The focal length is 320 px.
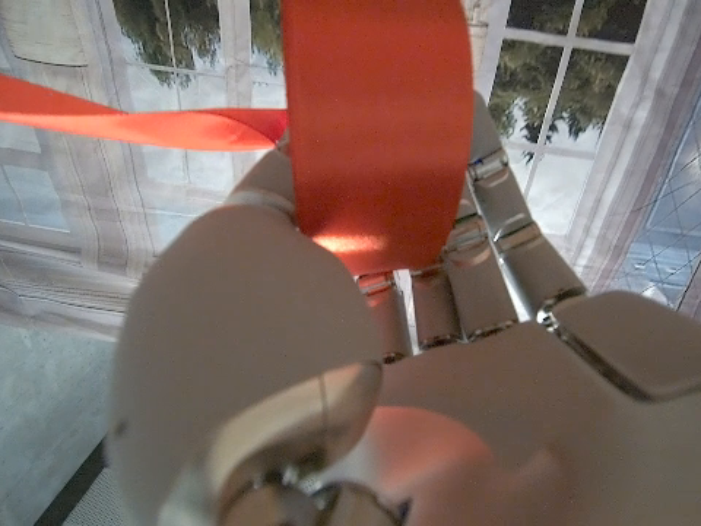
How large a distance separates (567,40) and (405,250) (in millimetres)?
489

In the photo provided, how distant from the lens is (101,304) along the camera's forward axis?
72.4cm

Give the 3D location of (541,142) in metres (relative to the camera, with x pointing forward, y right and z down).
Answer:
(0.453, 0.276, -0.159)

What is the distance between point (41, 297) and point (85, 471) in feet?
2.685

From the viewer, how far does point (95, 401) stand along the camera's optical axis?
1260 mm

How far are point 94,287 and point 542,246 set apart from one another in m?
0.850

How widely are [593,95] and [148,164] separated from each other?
2.254 feet

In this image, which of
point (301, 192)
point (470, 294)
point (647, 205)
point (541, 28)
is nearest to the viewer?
point (301, 192)

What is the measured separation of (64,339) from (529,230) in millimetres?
1414

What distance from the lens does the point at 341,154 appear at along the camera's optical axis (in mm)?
73

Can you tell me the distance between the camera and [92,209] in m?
0.636

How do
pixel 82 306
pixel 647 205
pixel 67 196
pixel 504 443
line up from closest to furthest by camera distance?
pixel 504 443
pixel 647 205
pixel 67 196
pixel 82 306

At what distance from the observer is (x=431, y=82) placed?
7.4cm

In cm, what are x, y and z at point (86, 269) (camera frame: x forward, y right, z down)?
(69.5, -52.7, 1.3)

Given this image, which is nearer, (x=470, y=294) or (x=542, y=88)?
(x=470, y=294)

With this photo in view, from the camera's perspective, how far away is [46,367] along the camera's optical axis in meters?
1.053

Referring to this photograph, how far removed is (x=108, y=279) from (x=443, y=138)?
80.3cm

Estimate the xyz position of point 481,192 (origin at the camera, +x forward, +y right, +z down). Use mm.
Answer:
(108, 45, -22)

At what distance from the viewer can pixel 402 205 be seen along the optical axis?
80mm

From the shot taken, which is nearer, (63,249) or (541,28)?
(541,28)

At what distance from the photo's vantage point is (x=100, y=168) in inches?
23.49

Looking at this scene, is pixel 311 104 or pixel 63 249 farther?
pixel 63 249

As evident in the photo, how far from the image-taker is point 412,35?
0.241 ft
